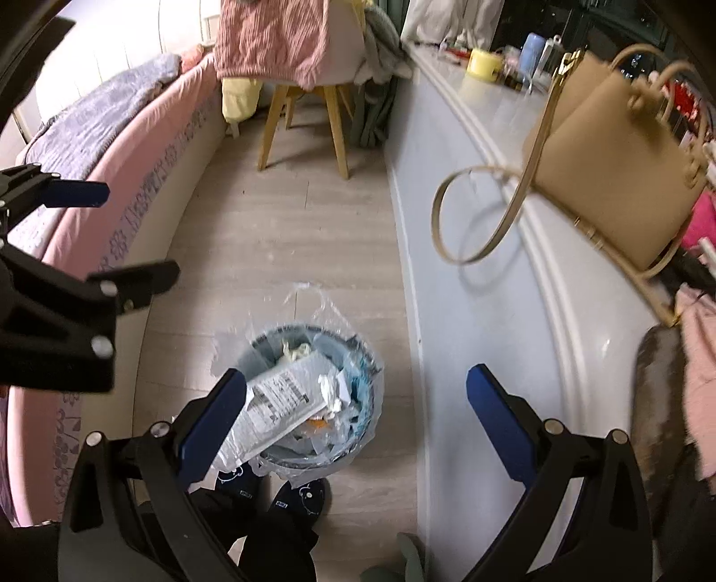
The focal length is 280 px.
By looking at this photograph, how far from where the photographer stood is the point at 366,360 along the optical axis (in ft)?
1.428

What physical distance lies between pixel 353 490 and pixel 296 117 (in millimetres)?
1727

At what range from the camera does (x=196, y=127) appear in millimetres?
849

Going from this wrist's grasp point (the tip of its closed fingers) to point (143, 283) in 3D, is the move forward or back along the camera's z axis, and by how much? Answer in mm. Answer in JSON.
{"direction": "back", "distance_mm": 52}

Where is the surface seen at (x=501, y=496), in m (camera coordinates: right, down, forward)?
(0.223, 0.306, 0.286)

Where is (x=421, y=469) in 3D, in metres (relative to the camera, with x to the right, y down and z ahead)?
(0.178, 0.466, 0.610)

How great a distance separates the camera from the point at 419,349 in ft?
2.367

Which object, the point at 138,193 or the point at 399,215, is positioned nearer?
the point at 138,193

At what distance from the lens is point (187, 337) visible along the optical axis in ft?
2.363

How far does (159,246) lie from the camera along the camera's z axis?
77.1 centimetres

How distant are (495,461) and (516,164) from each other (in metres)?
0.429

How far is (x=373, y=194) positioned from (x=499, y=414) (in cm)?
105.9

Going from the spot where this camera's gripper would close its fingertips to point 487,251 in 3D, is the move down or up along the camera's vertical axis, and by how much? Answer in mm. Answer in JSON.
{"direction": "up", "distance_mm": 91}

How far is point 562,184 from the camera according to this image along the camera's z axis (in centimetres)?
22.3

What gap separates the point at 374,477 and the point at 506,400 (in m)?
0.693

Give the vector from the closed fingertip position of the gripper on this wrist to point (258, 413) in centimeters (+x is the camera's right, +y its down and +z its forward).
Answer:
(-14.5, 13.8, 22.9)

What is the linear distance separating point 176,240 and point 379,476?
1053mm

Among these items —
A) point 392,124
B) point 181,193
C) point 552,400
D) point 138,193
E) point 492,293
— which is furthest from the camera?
point 392,124

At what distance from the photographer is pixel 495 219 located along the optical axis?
36.1 cm

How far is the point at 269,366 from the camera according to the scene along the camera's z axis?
434 millimetres

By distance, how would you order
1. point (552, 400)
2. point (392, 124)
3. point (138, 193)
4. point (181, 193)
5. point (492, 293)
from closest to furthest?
point (552, 400) < point (492, 293) < point (138, 193) < point (181, 193) < point (392, 124)

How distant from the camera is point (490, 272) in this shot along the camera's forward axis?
392mm

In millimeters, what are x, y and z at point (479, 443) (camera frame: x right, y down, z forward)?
(214, 254, 385)

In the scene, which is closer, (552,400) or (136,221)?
(552,400)

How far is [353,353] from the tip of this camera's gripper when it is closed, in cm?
32.4

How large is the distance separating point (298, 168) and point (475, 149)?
879 mm
